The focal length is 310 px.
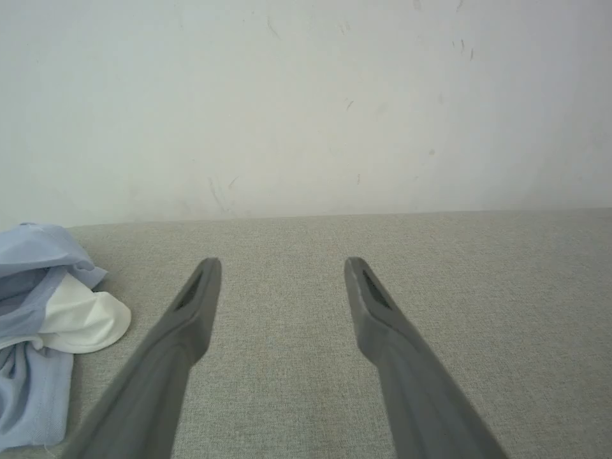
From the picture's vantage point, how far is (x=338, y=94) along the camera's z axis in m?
0.48

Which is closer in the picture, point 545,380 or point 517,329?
point 545,380

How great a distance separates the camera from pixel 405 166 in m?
0.56

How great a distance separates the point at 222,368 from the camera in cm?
23.0

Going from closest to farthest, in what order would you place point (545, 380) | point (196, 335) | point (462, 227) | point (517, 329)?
point (196, 335) → point (545, 380) → point (517, 329) → point (462, 227)

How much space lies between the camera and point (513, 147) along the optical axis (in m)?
0.56

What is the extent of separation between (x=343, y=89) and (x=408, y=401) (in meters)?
0.49

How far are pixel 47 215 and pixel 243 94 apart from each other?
0.44 m

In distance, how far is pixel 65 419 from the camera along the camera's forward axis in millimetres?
195

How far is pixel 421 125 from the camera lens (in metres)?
0.52

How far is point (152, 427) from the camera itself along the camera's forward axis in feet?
0.18

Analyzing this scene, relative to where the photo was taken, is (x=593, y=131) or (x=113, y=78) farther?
(x=593, y=131)

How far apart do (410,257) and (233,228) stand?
8.69 inches

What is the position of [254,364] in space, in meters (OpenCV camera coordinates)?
(-0.038, 0.100, 0.233)

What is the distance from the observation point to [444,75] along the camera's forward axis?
480mm

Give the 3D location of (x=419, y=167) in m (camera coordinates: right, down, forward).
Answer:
(0.203, -0.110, 0.570)

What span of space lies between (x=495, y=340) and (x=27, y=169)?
0.71 metres

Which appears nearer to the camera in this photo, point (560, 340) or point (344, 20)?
point (560, 340)

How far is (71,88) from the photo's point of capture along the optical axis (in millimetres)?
447

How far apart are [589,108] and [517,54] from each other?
0.588 feet

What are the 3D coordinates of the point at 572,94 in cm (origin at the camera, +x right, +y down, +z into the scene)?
(44.0, -22.2, 51.1)

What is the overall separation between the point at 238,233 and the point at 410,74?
35.4 centimetres

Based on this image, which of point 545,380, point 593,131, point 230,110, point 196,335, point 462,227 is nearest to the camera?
point 196,335
